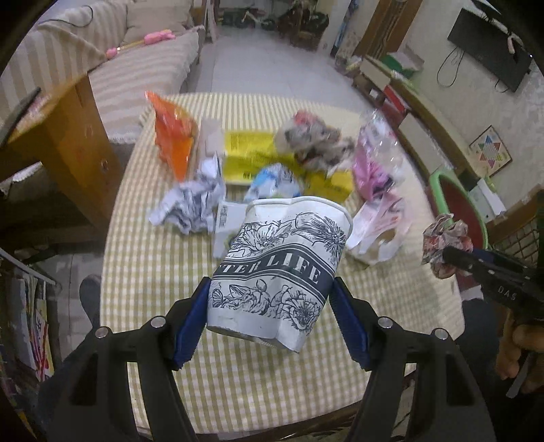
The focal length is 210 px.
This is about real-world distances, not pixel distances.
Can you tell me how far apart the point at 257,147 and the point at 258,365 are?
0.25 m

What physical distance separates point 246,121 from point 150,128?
0.561ft

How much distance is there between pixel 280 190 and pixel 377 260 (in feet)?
0.46

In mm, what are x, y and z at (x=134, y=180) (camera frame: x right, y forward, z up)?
(-186, 234, 67)

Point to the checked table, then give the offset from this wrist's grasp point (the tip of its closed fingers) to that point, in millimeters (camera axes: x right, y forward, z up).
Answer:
(153,272), offset (-124, 62, -11)

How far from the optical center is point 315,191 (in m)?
0.28

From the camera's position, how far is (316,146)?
21.6cm

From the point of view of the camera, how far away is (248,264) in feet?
0.33

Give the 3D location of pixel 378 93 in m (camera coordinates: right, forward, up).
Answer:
(0.948, 1.379, 1.203)

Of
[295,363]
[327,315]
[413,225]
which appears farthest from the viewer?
[413,225]

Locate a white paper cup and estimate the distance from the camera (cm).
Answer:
[282,258], 9.5 cm

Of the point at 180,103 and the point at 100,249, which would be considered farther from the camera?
the point at 100,249

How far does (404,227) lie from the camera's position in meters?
0.24

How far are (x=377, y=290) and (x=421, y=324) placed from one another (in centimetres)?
10.3

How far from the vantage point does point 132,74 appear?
0.48 m

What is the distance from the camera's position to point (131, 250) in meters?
0.20

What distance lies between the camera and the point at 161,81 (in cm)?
46.4

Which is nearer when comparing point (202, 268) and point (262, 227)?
point (262, 227)

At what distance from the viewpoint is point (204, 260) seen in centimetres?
21.2
